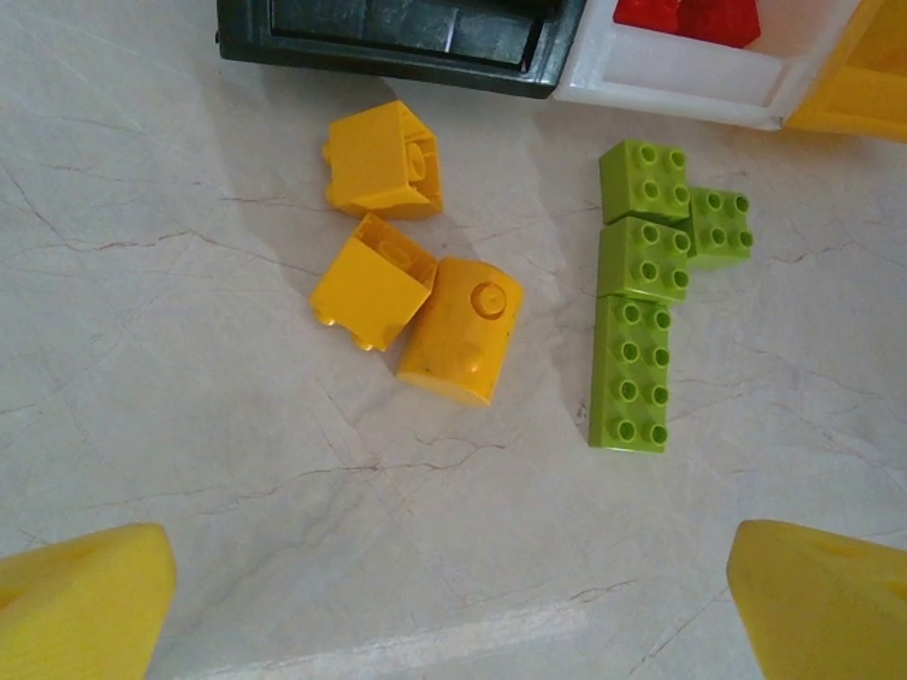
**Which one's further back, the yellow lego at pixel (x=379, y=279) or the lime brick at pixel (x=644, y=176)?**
the lime brick

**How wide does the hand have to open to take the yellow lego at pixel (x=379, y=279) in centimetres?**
3.1cm

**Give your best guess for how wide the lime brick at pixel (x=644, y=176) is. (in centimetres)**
3.7cm

